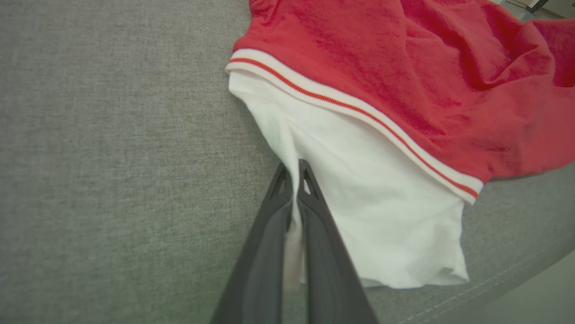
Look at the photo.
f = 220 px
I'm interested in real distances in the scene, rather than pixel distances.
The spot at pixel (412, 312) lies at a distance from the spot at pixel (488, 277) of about 6.3 centimetres.
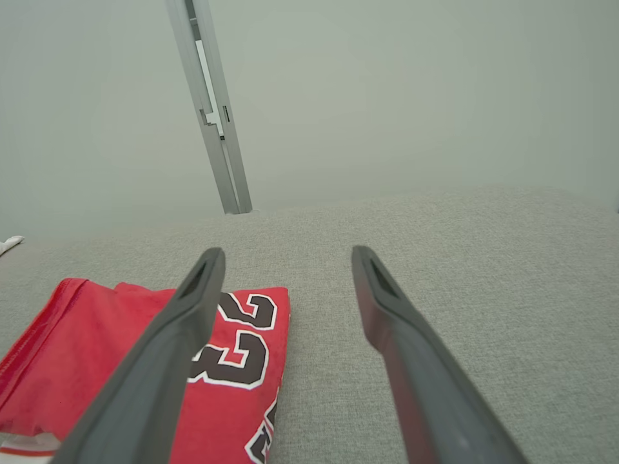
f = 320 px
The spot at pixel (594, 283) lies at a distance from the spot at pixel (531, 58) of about 58.7 centimetres.
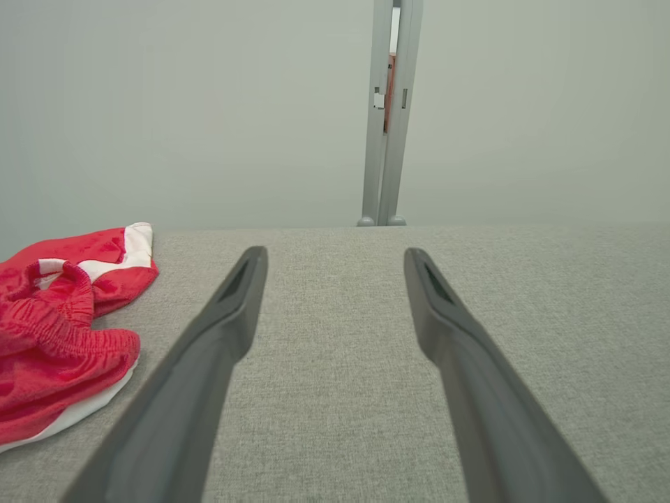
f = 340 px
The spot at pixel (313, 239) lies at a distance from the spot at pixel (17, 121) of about 63.0 centimetres.
